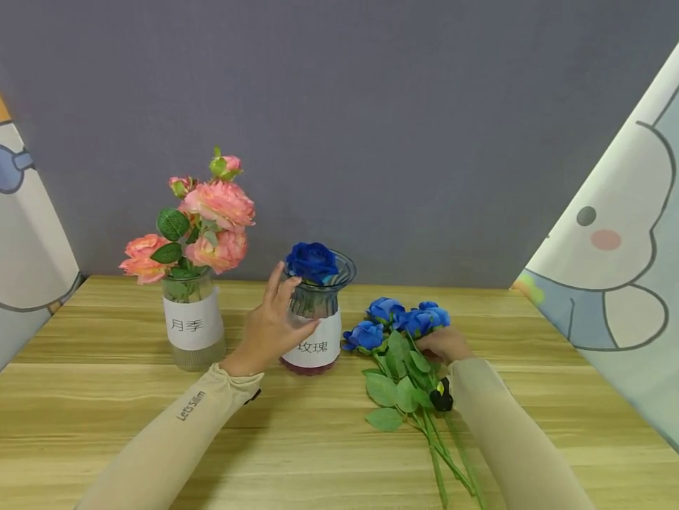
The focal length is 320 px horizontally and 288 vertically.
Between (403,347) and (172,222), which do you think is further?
(403,347)

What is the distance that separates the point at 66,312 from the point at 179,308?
1.001 ft

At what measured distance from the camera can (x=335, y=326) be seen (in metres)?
0.483

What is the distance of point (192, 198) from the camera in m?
0.330

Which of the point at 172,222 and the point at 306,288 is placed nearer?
the point at 172,222

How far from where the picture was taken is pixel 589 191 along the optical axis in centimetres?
64.3

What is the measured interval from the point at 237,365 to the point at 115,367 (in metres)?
0.256

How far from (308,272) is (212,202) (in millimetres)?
145

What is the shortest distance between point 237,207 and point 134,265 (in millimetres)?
156

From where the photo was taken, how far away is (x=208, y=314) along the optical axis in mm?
460

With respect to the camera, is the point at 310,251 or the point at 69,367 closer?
the point at 310,251

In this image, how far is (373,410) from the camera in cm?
48.4

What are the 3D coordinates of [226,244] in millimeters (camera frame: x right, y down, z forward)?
(-133, -14, 366)

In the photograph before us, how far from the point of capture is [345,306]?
66.5 cm

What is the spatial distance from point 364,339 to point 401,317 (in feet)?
0.288

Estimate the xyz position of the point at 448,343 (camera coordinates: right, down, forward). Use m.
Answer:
(0.165, 0.149, 0.497)

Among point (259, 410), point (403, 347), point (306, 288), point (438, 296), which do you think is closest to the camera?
point (306, 288)

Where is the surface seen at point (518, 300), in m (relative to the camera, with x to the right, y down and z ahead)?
(0.418, 0.119, 0.780)

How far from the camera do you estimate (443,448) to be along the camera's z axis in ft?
1.480

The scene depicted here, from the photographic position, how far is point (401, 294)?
30.27 inches

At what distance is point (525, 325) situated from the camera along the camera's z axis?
2.317 ft

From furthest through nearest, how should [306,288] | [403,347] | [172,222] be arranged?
1. [403,347]
2. [306,288]
3. [172,222]

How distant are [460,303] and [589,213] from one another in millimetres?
312
